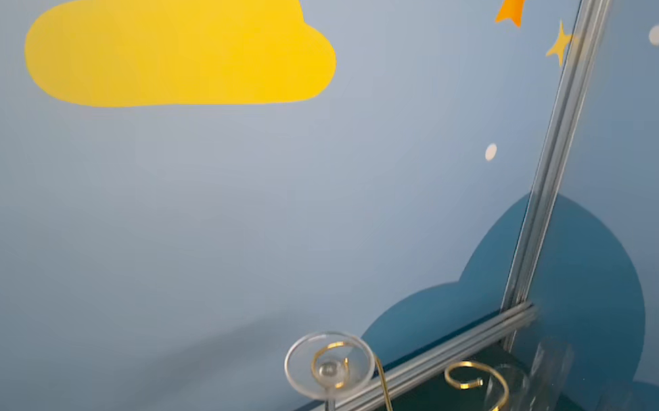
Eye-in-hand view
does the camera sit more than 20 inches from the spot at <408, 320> yes
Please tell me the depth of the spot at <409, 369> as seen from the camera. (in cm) 70.7 centimeters.
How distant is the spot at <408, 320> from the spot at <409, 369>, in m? About 0.073 meters.
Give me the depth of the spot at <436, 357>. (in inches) The spot at <436, 357> sits about 29.0 inches away.
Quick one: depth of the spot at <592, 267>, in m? It's about 0.727 meters away.
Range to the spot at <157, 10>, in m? Around 0.381 meters.
